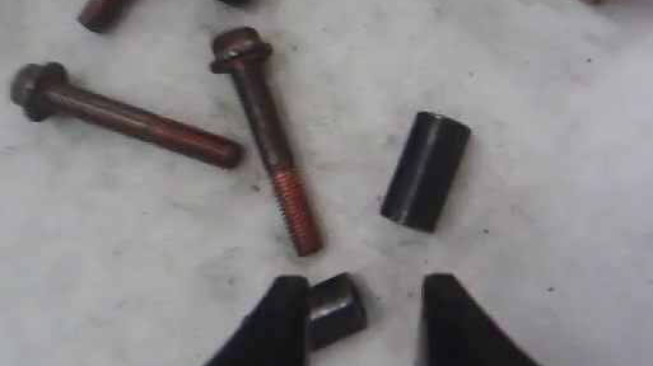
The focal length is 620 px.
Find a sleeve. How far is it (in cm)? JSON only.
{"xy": [336, 310], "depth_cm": 18.0}
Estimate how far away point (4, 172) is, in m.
0.207
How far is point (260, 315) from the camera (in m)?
0.097
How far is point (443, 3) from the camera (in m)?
0.202
